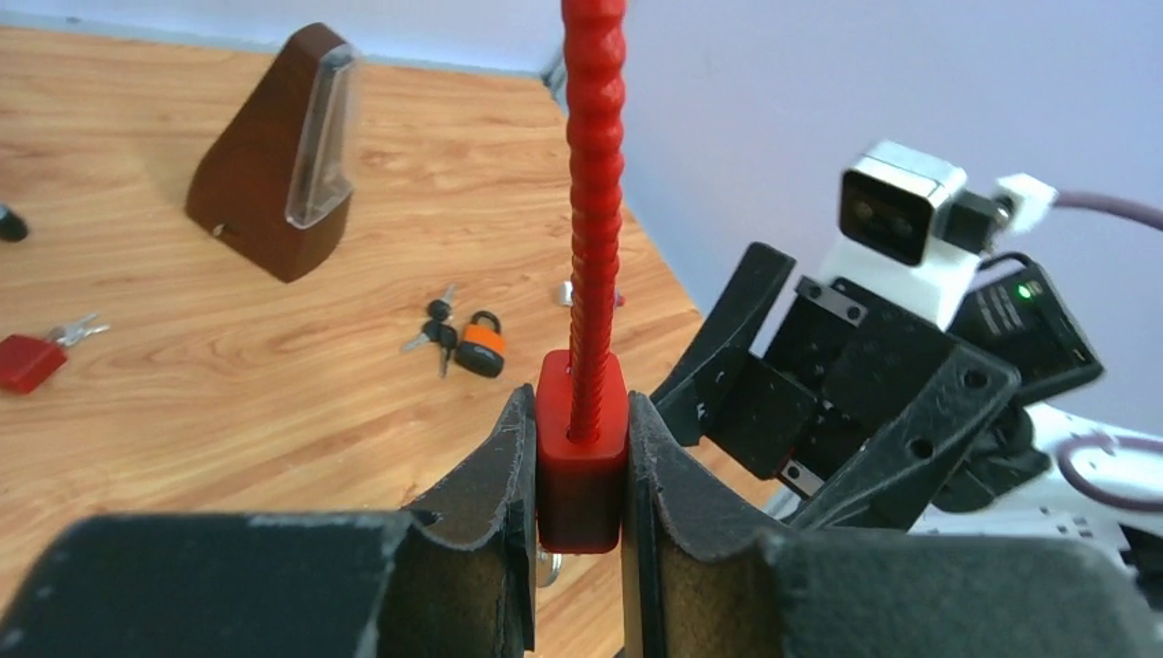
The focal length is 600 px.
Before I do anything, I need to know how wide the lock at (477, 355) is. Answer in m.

0.042

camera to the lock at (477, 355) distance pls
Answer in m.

0.560

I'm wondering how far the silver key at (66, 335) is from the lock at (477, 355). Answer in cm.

29.8

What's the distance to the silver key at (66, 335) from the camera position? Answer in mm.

396

